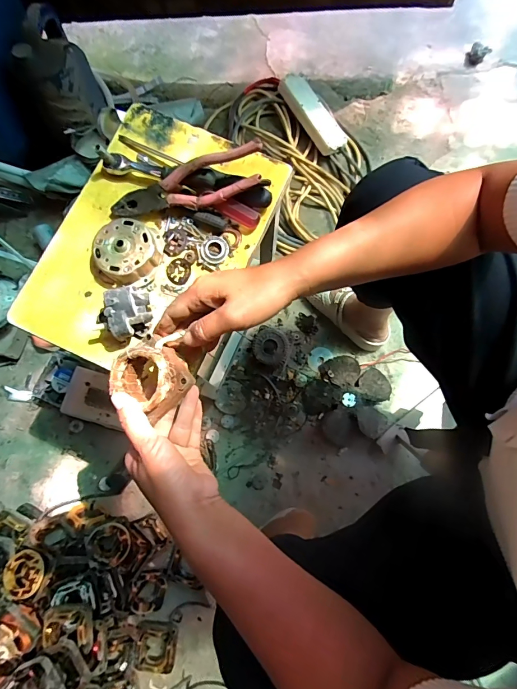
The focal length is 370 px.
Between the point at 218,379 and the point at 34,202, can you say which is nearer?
the point at 218,379

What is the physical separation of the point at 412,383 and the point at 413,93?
0.779 metres

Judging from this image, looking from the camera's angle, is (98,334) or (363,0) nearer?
(98,334)

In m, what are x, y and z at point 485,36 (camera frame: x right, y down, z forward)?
(0.649, -0.882, 1.061)

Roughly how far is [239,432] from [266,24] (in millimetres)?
1135

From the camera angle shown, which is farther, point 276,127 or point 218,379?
point 276,127

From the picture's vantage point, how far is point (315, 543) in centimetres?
43.2

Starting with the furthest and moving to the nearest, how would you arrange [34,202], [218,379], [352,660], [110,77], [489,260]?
[110,77] → [34,202] → [218,379] → [489,260] → [352,660]

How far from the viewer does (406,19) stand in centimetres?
104.3

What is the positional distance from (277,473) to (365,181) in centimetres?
62.1

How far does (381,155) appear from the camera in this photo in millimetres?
962

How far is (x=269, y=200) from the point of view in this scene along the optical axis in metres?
0.448

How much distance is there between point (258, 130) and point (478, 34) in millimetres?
736

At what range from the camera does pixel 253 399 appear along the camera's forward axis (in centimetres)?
85.0

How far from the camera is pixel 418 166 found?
43.2 centimetres

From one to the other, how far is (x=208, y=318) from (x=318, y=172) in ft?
2.470

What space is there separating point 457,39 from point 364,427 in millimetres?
1140

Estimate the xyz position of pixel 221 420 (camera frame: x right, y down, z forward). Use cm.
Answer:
(-8.5, 17.3, 84.3)

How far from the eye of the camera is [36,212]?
937 millimetres

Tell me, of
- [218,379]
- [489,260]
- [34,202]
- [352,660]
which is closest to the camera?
[352,660]

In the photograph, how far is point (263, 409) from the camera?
0.846 m

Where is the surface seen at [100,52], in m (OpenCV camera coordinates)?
(-0.449, -0.829, 1.051)

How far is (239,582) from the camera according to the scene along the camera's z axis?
29.0 cm
